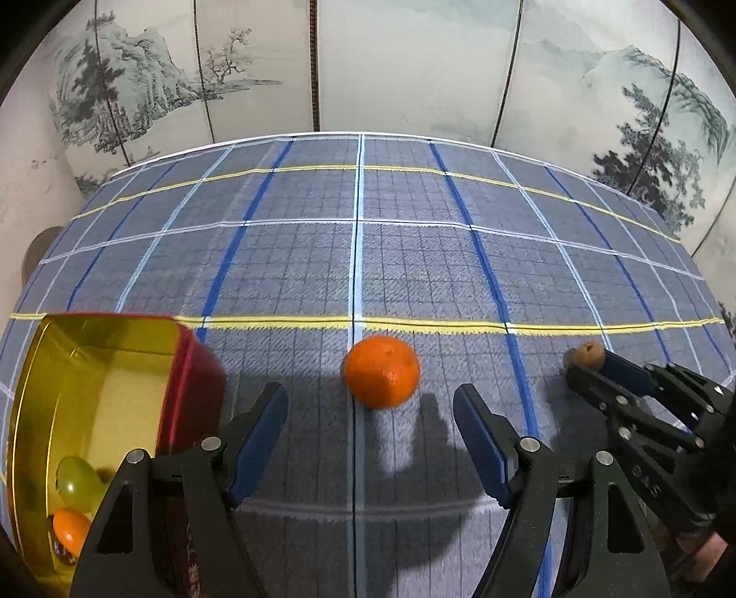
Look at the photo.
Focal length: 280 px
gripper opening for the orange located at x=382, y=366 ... 4 cm.
